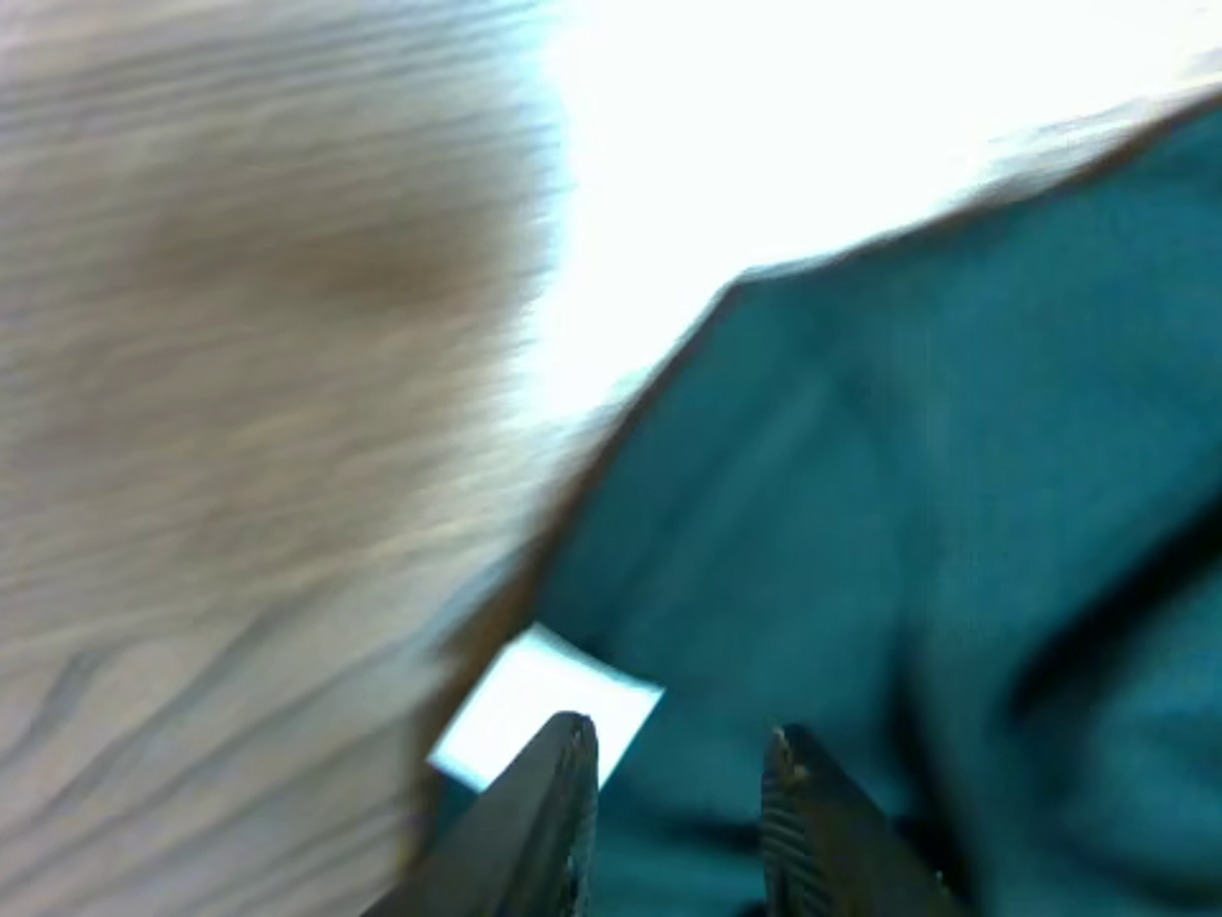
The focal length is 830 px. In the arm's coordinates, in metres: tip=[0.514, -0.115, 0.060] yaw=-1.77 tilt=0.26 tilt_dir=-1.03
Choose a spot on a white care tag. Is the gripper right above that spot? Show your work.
White care tag: at (543, 678)
Where the gripper would land: (614, 543)
Offset right in the picture: about -0.014 m
Offset up in the picture: about -0.025 m
Picture right, in the arm's axes = (cos(yaw), sin(yaw)) = (cos(-1.77), sin(-1.77)) = (-0.198, -0.980)
Picture up, in the arm's axes = (-sin(yaw), cos(yaw)) = (0.980, -0.198)
Move = offset right * picture right + offset up * picture up = -0.014 * (-0.198, -0.980) + (-0.025) * (0.980, -0.198) = (-0.022, 0.019) m
Goal = tip + move = (0.514, -0.115) + (-0.022, 0.019) = (0.492, -0.096) m
Distance to move = sqrt((-0.022)^2 + 0.019^2) = 0.029 m
Lined up (within 0.02 m)? 0.029 >= 0.02, so no
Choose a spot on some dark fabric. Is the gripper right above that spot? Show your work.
Dark fabric: at (1098, 378)
Where the gripper would land: (614, 543)
Offset right in the picture: about 0.099 m
Offset up in the picture: about 0.029 m
Picture right, in the arm's axes = (cos(yaw), sin(yaw)) = (cos(-1.77), sin(-1.77)) = (-0.198, -0.980)
Picture up, in the arm's axes = (-sin(yaw), cos(yaw)) = (0.980, -0.198)
Move = offset right * picture right + offset up * picture up = 0.099 * (-0.198, -0.980) + 0.029 * (0.980, -0.198) = (0.009, -0.103) m
Goal = tip + move = (0.514, -0.115) + (0.009, -0.103) = (0.523, -0.218) m
Distance to move = sqrt(0.009^2 + (-0.103)^2) = 0.103 m
Lined up (within 0.02 m)? 0.103 >= 0.02, so no
